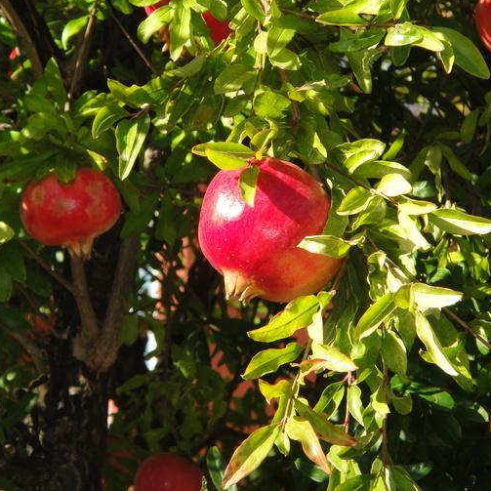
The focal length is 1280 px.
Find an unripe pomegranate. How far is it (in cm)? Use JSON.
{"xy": [266, 232], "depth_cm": 73.2}
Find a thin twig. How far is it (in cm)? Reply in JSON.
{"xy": [135, 45], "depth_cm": 104.8}
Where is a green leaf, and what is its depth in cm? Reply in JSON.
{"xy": [288, 320], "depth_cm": 73.5}
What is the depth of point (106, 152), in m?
0.982
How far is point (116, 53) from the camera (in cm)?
125.2
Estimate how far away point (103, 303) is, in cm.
118.1
